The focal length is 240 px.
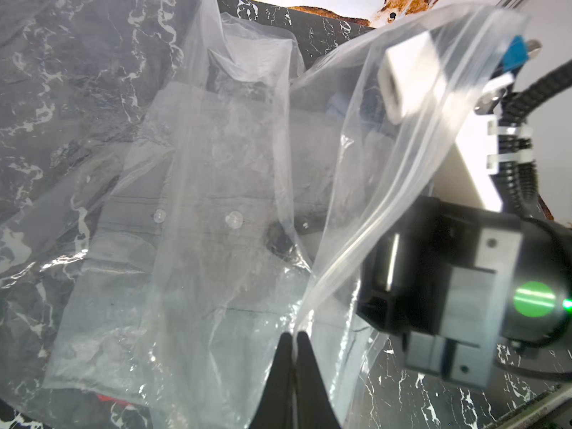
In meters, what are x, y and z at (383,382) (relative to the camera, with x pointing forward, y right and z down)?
(0.294, 0.121, 0.195)

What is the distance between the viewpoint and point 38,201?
0.256 m

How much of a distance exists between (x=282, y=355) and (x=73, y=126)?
0.347m

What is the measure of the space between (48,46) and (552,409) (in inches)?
33.27

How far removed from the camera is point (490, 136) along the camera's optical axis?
0.113 m

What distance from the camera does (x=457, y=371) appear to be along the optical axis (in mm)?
91

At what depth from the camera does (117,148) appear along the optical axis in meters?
0.291

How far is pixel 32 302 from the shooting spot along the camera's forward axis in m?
0.231

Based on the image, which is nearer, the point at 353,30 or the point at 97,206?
the point at 97,206

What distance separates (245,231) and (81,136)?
0.213 meters

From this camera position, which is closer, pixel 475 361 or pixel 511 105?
pixel 475 361

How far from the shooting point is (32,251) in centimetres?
24.3

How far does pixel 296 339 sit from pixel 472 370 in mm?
69

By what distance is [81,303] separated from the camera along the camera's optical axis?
0.239 m

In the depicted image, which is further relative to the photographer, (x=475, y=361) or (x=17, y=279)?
(x=17, y=279)

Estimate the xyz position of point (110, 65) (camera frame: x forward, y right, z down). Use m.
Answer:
(0.321, -0.228, -0.183)

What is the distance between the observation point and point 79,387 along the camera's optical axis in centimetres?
22.1
